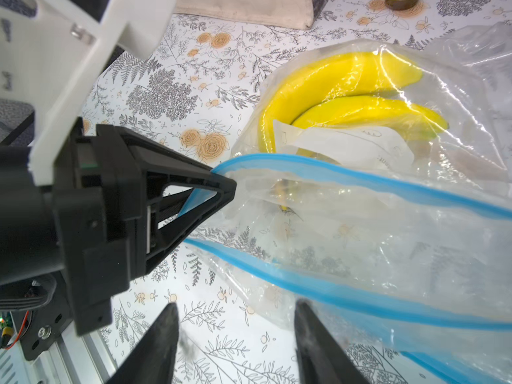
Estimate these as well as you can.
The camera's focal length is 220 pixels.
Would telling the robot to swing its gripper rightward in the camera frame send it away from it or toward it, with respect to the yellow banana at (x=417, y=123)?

toward it

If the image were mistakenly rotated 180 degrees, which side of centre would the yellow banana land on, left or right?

left

